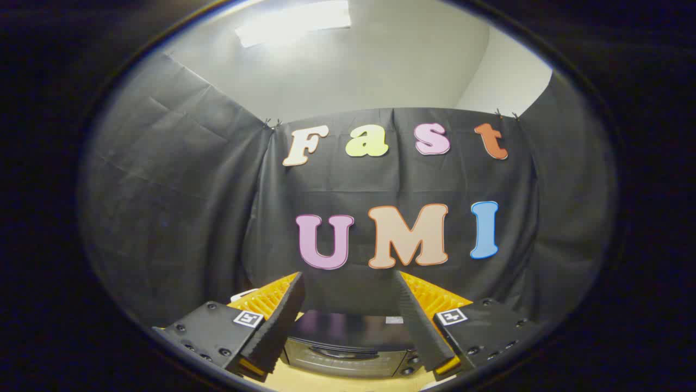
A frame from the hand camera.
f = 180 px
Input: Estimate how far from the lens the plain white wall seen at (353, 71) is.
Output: around 55.3 in
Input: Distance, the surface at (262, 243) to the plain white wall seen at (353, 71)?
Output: around 79.5 in
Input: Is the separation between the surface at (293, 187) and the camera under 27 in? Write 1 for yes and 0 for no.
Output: 0
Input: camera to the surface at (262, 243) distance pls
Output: around 33.2 in
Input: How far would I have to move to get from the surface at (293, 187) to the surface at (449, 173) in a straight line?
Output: around 31.5 in
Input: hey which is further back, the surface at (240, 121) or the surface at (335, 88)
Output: the surface at (335, 88)
